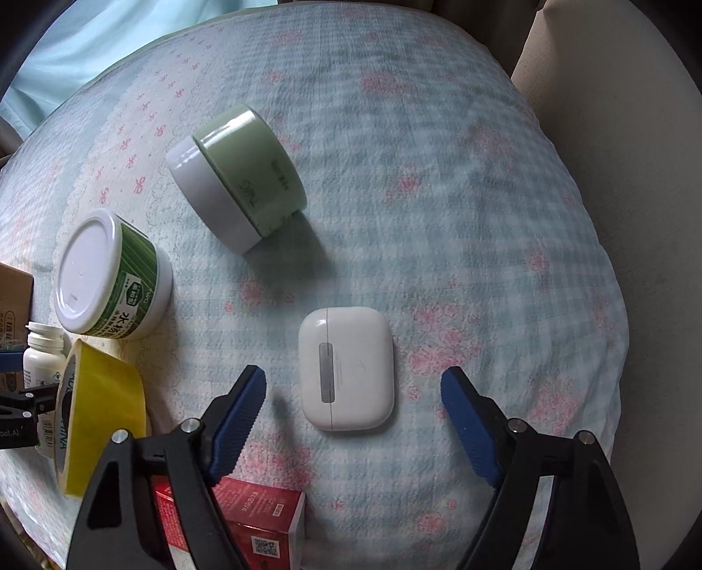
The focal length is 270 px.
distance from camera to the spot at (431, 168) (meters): 0.14
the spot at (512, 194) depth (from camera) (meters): 0.14
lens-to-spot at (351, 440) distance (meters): 0.11
